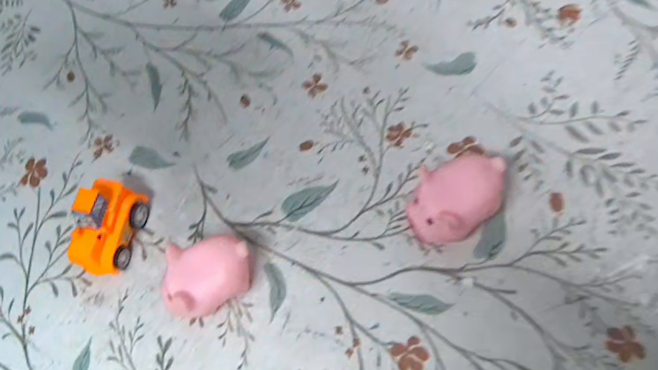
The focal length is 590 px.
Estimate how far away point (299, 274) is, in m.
0.291
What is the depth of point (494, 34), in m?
0.324
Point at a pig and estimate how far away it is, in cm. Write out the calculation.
Location: (210, 274)
Endpoints: (163, 281), (251, 273)
Span in the image = sqrt((251 - 163)**2 + (281 - 273)**2) = 88 px
Actual span ~ 4.1 cm
Depth = focal length * actual span / span in the image = 590 * 4.1 / 88 = 27.5 cm
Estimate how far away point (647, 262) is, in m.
0.254
